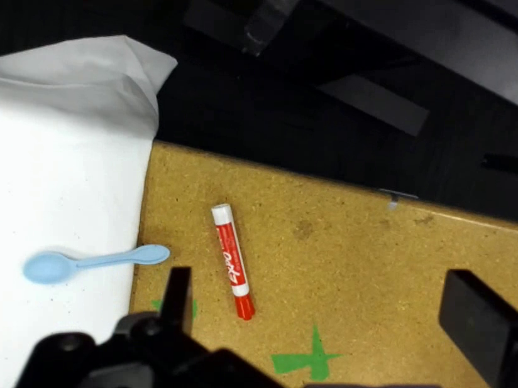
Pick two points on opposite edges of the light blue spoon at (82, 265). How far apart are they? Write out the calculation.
Physical size ≈ 14.0 cm
Endpoints: (22, 269), (165, 260)
Apparent size = √((165 - 22)² + (269 - 260)²) = 143 px
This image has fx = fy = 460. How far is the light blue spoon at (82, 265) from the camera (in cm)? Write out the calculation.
Depth = focal length · physical size / apparent size = 460 · 14.0 / 143 = 45.0 cm
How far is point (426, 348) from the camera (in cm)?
48.6
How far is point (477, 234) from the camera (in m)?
0.457
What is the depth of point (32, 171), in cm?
43.0
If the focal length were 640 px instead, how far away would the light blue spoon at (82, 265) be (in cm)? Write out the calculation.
Depth = focal length · physical size / apparent size = 640 · 14.0 / 143 = 62.7 cm
